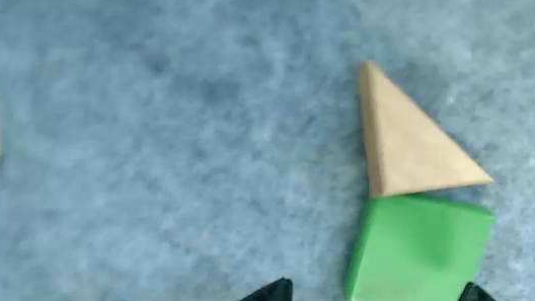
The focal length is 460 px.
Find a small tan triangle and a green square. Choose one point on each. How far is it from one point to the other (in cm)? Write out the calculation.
Small tan triangle: pixel (413, 157), depth ≈ 12.1 cm
Green square: pixel (419, 247), depth ≈ 12.9 cm
Difference across the image ≈ 2.5 cm
Depth difference = 12.9 - 12.1 = 0.8 cm
Total distance = sqrt(difference across the image^2 + depth difference^2) = sqrt(2.5^2 + 0.8^2) = 2.6 cm
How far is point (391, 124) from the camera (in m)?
0.118
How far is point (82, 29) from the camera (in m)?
0.115
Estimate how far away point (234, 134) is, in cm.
12.5
